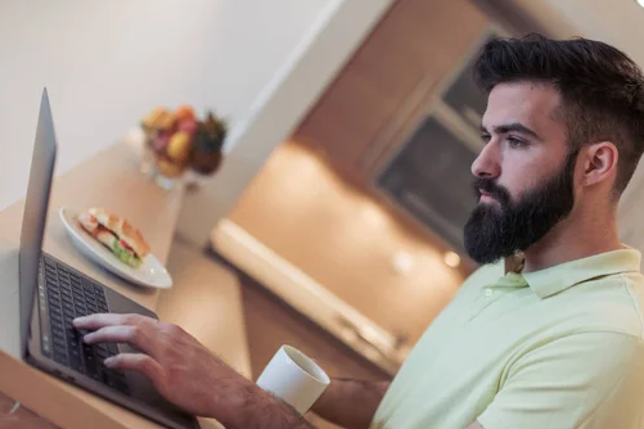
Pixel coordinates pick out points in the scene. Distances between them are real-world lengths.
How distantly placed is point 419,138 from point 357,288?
27.3 inches

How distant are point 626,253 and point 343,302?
2172mm

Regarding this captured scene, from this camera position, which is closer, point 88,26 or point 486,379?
point 486,379

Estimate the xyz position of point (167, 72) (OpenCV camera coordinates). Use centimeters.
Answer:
(-57, -53, 298)

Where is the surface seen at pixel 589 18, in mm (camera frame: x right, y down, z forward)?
(948, -696, 2791)

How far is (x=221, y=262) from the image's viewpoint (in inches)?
118

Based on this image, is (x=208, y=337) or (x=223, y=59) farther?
(x=223, y=59)

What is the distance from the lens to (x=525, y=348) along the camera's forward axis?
1.12m

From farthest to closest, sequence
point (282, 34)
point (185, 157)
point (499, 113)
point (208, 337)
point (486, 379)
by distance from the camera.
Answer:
point (282, 34) → point (185, 157) → point (208, 337) → point (499, 113) → point (486, 379)

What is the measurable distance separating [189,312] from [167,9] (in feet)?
4.29

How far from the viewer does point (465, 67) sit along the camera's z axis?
10.7 ft

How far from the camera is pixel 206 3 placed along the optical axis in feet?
9.76

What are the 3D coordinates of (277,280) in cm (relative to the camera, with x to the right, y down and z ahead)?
(-17, 26, 307)

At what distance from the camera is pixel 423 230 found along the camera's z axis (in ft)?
11.1

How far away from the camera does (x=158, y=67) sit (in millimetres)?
2972

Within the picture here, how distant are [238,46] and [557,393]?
2237mm

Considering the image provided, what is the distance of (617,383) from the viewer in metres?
0.99

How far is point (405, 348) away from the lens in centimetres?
330

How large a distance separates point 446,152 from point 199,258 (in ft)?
3.79

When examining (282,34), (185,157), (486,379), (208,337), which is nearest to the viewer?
(486,379)

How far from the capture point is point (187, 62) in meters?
2.99

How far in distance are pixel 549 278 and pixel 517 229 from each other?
0.10 metres

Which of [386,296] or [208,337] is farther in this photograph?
[386,296]
